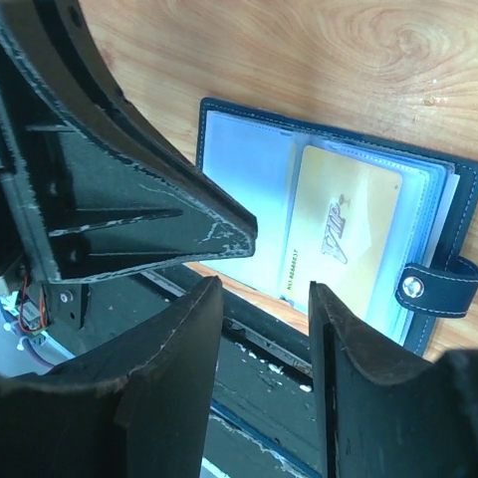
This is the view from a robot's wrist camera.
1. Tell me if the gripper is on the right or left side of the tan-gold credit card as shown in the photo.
Left
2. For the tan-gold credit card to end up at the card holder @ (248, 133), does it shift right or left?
Left
